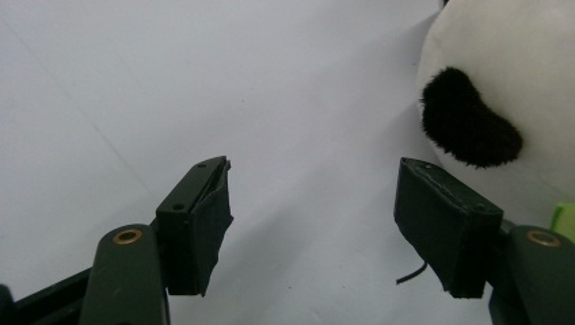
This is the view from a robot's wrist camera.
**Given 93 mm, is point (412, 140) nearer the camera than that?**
No

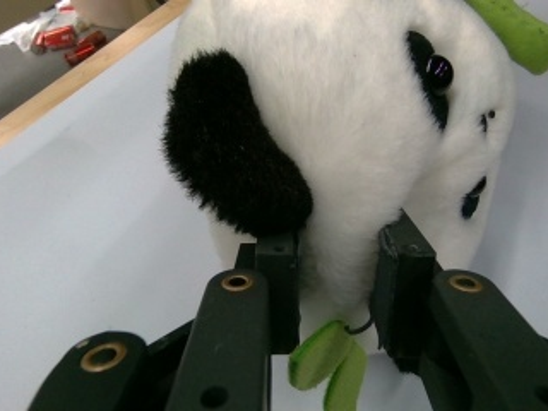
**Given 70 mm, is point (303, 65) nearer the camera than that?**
No

